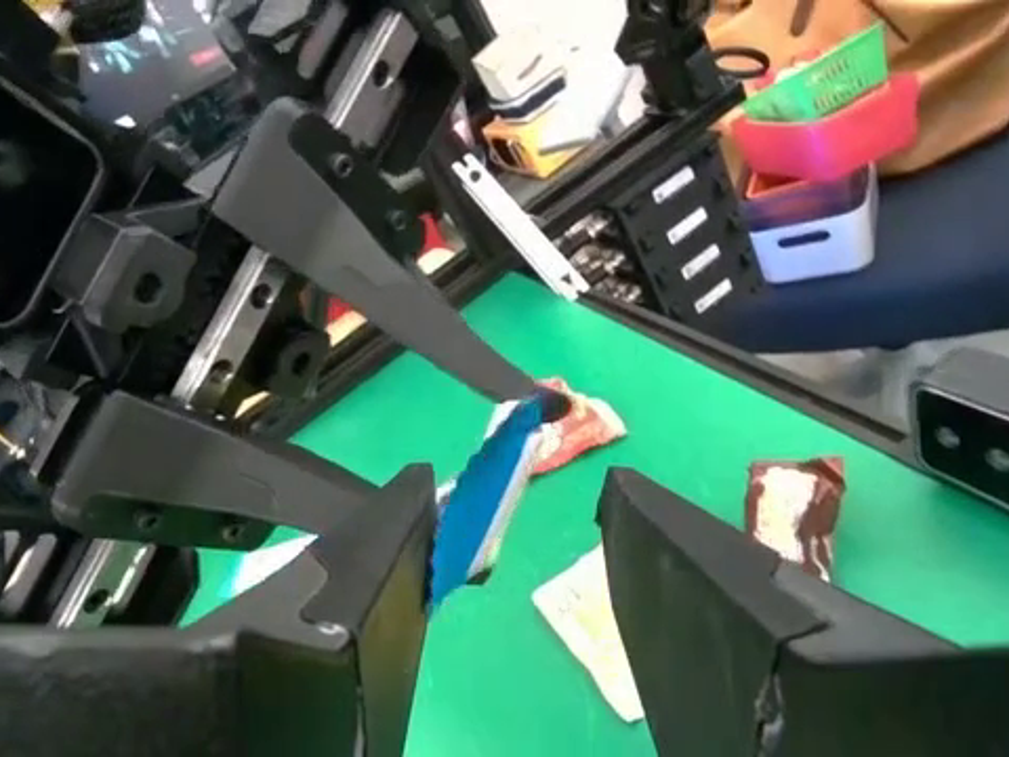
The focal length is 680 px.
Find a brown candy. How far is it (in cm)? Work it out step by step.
Pixel: (795, 493)
Edge pixels: (744, 505), (838, 519)
Size in the image = √((838 - 744)² + (519 - 505)²) = 95 px
True size ≈ 3.5 cm
Distance = focal length × true size / size in the image = 680 × 3.5 / 95 = 25.1 cm
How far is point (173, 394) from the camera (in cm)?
15.5
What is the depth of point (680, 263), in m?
0.659
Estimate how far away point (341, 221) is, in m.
0.138
